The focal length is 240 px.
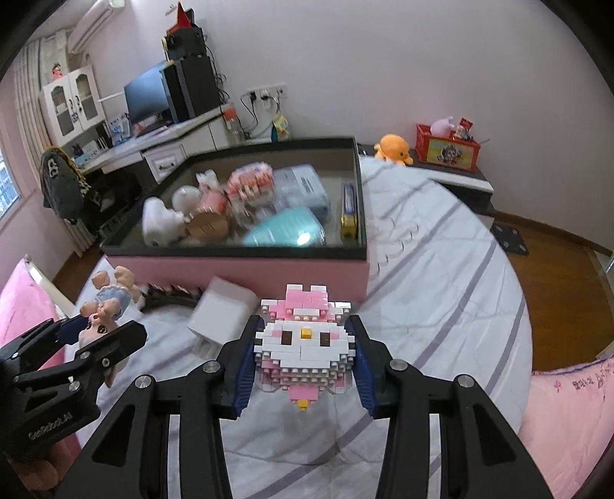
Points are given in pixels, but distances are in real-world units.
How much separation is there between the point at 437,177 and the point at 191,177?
3.295 feet

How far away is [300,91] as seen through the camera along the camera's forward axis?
3.549ft

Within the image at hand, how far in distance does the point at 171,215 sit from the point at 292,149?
198mm

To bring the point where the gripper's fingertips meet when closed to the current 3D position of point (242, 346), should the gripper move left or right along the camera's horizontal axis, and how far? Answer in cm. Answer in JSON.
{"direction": "left", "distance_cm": 2.5}

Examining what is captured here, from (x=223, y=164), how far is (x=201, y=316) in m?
0.285

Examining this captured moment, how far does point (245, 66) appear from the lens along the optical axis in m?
0.996

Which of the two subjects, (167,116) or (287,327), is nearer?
(287,327)

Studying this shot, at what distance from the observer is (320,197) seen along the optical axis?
0.236 meters

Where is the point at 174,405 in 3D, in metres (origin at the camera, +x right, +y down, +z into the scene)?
(-0.043, 0.048, 0.060)

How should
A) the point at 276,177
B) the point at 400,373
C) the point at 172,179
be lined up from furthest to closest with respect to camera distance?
1. the point at 172,179
2. the point at 276,177
3. the point at 400,373

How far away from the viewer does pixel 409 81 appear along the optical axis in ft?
2.877

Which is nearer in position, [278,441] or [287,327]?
[287,327]

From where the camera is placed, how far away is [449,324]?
0.157m

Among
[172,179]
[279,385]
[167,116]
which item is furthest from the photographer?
[167,116]

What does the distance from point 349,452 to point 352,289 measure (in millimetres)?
117

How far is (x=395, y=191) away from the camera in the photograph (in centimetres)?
28.6

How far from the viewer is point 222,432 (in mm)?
124

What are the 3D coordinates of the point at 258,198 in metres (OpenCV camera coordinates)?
(-0.047, -0.068, 0.240)

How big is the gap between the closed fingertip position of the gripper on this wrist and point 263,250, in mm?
63

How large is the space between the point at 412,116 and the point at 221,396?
142.8cm

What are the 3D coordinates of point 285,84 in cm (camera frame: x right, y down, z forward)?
(-9.8, -101.5, 106.1)

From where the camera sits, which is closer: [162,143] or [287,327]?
[287,327]

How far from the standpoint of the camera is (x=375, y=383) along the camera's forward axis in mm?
70

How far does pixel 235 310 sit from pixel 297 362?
3.95 inches

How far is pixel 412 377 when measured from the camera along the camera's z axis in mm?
68

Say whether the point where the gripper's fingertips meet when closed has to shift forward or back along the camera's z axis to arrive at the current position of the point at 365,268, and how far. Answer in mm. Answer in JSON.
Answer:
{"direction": "forward", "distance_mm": 28}

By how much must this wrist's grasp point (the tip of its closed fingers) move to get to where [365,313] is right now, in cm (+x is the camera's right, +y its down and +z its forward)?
(4.7, 0.2, 4.8)
